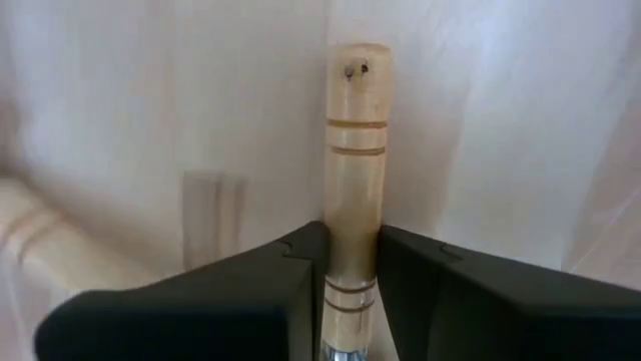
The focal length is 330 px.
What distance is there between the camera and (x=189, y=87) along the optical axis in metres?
0.116
